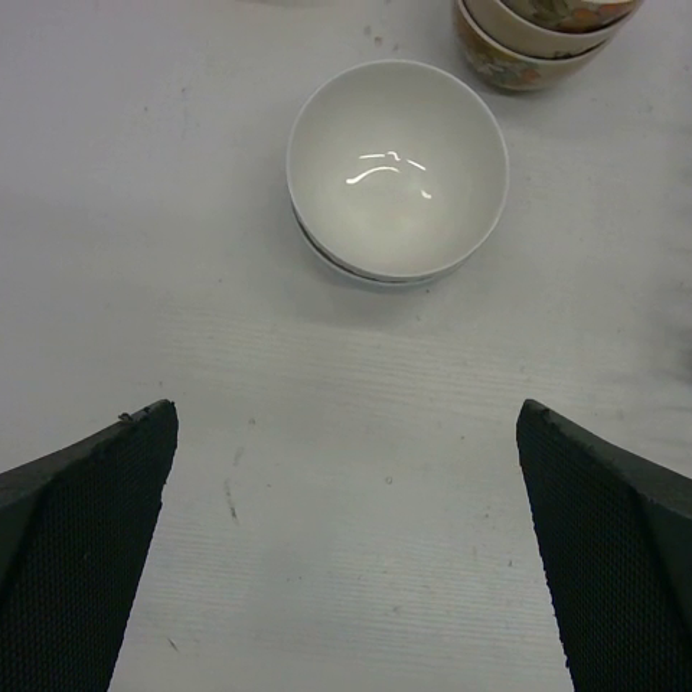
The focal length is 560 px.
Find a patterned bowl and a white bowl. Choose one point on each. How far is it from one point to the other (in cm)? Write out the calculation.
Patterned bowl: at (503, 68), depth: about 36.4 cm
White bowl: at (398, 162), depth: about 36.0 cm
Gap in the image plane: about 9.3 cm
Depth gap = 36.4 - 36.0 = 0.4 cm
Distance = sqrt(gap in the image plane^2 + depth gap^2) = sqrt(9.3^2 + 0.4^2) = 9.3 cm
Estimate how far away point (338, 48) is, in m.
0.401
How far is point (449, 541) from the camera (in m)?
0.344
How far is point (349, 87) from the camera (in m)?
0.301
